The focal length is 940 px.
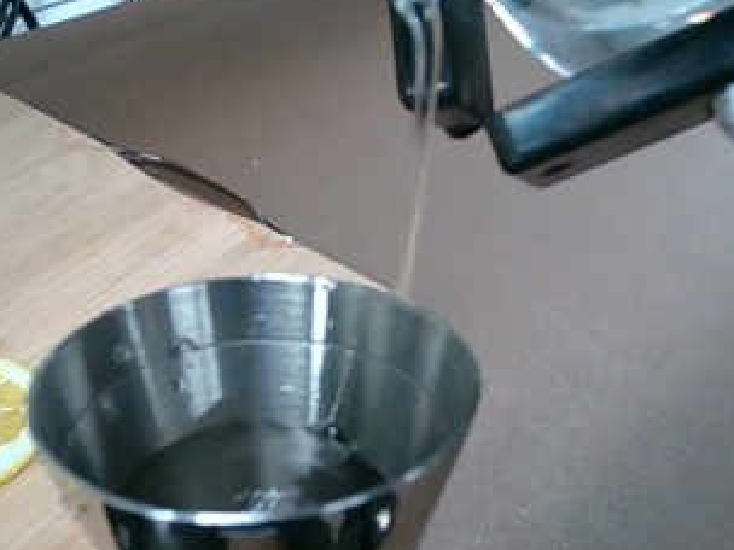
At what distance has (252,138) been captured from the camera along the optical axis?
0.467 meters

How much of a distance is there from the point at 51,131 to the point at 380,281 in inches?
6.35

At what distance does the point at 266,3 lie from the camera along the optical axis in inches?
23.61

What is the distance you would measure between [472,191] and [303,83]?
123mm

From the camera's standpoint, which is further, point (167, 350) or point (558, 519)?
point (558, 519)

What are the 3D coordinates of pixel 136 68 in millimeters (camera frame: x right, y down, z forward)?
(-125, -111, 505)

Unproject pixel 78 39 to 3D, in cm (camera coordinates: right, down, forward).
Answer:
(-16.1, -13.1, 52.0)

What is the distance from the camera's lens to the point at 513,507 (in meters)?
0.313

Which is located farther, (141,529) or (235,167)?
(235,167)

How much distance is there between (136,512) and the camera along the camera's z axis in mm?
83

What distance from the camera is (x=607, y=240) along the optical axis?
1.471 feet

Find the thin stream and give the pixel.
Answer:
(421,153)

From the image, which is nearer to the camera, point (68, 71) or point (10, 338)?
point (10, 338)

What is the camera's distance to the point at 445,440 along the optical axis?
9.5 centimetres

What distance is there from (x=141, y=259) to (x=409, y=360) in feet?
0.840

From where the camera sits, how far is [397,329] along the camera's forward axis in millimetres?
117

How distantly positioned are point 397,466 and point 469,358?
0.017 metres

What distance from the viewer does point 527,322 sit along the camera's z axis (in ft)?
1.282
